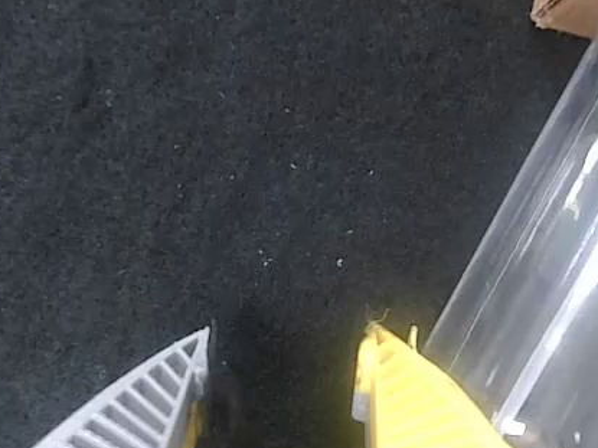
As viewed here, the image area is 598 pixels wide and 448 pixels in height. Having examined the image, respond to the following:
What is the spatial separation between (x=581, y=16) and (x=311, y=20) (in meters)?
0.063

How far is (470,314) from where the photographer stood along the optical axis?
0.507ft

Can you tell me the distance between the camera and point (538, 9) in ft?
0.533

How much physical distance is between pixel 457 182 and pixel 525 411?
55mm

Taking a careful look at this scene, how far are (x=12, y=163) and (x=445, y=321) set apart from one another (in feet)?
0.346

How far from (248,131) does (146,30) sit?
1.30 inches

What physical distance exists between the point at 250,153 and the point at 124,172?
1.14 inches

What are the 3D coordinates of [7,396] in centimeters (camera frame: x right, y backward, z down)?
(-6.4, -14.2, 3.8)

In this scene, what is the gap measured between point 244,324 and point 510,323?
2.45 inches

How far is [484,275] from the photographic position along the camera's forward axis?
0.156 meters

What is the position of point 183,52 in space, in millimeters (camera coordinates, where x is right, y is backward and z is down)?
(-27, -154, -40)

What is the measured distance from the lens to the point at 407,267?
0.155 metres

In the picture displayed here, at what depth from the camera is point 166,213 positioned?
150mm

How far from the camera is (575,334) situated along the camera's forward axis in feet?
0.500

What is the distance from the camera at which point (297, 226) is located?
0.501 feet

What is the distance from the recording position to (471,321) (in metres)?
0.154

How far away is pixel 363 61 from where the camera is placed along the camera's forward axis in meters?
0.158

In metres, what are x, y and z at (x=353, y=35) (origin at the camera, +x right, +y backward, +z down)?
(0.013, -0.159, -0.045)
